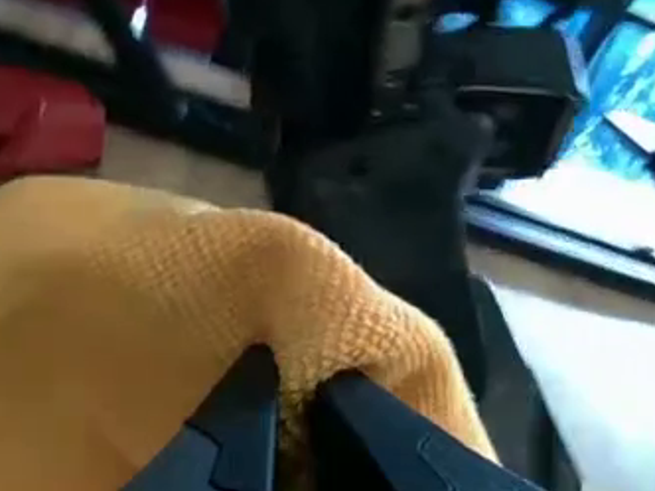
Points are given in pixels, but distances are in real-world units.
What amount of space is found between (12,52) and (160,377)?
43.9 centimetres

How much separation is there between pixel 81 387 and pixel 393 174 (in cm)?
11.7

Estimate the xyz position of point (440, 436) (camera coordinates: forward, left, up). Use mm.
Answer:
(74, -13, -22)

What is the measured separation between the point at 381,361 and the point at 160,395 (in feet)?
0.123

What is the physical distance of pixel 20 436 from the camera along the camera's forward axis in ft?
0.362

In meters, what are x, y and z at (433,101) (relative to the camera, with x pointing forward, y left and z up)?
(0.200, -0.031, 0.043)

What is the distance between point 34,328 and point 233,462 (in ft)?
0.209

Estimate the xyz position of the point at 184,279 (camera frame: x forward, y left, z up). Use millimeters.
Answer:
(102, 24, -6)

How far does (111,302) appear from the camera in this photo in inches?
4.11

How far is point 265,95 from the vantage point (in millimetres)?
210

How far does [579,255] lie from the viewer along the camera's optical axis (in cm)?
57.2

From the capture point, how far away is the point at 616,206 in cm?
72.5

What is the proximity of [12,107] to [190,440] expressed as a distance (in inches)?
13.01

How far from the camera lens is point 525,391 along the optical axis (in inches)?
7.05

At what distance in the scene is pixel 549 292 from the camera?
0.530 m

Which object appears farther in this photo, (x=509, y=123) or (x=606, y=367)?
(x=606, y=367)

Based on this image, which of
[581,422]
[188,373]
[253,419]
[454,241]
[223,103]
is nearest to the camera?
[253,419]

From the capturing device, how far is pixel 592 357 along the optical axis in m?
0.472

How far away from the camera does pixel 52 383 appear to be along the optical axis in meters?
0.110

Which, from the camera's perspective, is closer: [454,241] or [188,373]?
[188,373]

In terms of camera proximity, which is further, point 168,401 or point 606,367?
point 606,367

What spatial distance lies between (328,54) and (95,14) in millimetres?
297

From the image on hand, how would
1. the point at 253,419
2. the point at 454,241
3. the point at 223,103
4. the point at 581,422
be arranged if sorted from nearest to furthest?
the point at 253,419 → the point at 454,241 → the point at 581,422 → the point at 223,103
